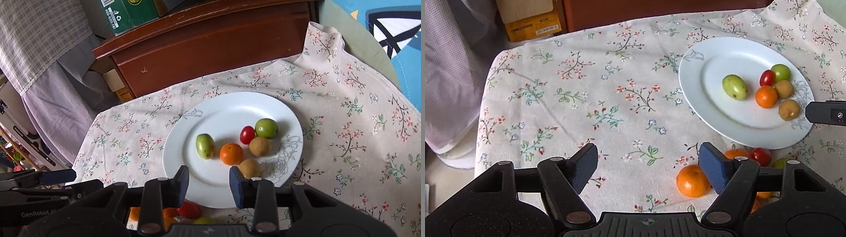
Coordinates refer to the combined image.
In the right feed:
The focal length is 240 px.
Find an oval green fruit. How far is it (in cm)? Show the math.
Location: (734, 87)
Endpoints: (722, 87), (747, 87)
Size in the image = 747 - 722 = 25 px
Physical size ≈ 3.2 cm
Depth = focal length · physical size / size in the image = 240 · 3.2 / 25 = 30.7 cm
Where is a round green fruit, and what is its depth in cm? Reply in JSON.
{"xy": [781, 73], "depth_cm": 30.6}
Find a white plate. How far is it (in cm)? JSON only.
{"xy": [713, 64], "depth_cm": 34.1}
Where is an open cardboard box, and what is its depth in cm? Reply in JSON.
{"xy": [526, 9], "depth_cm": 43.8}
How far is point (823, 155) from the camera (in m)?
0.242
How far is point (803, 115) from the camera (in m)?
0.275
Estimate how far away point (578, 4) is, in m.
0.351
